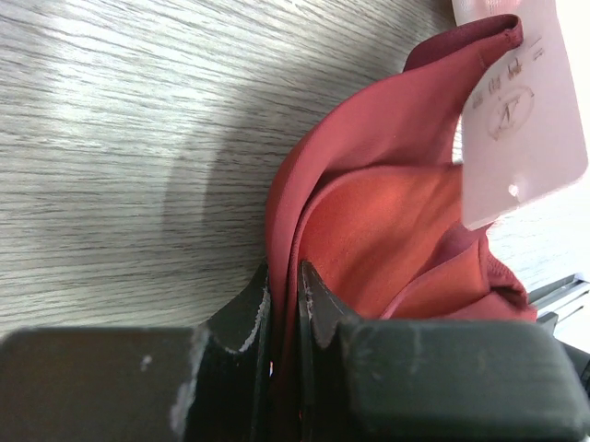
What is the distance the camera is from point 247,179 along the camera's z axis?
0.138 metres

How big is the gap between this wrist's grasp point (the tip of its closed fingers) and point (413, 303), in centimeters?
9.4

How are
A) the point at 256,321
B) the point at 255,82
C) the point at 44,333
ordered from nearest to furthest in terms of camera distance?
1. the point at 44,333
2. the point at 256,321
3. the point at 255,82

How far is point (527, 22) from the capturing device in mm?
141

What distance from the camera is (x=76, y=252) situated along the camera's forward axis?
10.8cm

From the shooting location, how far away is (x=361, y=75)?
0.160 m

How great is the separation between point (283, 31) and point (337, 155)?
4.9 cm

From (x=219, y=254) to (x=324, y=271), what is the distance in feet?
0.154

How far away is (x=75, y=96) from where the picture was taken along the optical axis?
97 millimetres

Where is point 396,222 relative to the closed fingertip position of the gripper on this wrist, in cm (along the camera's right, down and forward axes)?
(5.4, -1.9, 3.2)

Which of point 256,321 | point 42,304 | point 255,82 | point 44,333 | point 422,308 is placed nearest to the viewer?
point 44,333

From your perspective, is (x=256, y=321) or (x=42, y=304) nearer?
(x=256, y=321)

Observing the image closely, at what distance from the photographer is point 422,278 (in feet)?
0.663

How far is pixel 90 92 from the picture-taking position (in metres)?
0.099

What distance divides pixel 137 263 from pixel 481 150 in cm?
14.1

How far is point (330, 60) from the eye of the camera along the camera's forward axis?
0.483ft

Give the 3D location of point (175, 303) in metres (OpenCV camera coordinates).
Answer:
(-0.044, 0.030, 0.133)

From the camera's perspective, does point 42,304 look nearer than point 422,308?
Yes

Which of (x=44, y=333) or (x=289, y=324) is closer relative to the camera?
(x=44, y=333)

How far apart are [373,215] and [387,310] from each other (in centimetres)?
5.6

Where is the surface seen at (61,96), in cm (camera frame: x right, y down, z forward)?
(-6.2, -3.4, 9.5)

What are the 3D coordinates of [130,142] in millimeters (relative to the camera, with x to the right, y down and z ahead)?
(-50, -24, 109)

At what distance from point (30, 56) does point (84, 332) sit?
0.089m

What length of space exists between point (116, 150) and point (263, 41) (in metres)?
0.063

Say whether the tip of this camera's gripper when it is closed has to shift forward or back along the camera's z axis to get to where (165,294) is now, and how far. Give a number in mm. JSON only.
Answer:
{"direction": "back", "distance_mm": 19}

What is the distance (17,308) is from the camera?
0.335ft

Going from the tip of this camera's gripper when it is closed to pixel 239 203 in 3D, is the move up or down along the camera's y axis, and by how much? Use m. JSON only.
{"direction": "up", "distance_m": 0.026}
